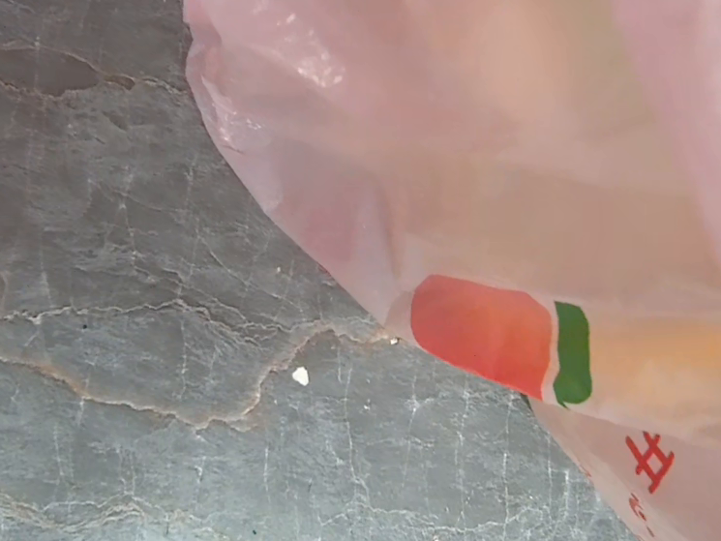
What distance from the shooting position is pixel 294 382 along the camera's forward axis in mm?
249

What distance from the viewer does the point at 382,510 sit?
25.3cm

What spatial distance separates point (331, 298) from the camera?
0.831 ft

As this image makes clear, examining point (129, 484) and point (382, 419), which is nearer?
point (129, 484)

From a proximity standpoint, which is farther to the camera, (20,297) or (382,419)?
(382,419)

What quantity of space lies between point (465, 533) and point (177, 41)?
20.9 centimetres

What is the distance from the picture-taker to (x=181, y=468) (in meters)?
0.238

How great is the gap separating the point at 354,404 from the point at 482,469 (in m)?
0.056

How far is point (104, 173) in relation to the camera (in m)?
0.237

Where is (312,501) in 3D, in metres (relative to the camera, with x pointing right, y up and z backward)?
(-0.019, -0.079, -0.247)

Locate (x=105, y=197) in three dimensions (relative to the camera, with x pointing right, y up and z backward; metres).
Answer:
(-0.095, 0.026, -0.237)

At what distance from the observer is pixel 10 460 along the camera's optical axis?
0.225m

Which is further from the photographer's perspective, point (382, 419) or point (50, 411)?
point (382, 419)

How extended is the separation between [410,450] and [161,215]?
126 mm

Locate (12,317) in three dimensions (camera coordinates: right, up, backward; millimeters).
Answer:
(-124, -15, -227)

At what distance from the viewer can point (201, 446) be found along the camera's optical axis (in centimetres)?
24.0

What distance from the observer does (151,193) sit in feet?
0.790

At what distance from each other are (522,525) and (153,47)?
0.737ft

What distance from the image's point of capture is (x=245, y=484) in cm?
24.2

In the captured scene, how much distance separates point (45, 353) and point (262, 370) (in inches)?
3.04

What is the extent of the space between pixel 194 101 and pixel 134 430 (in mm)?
116
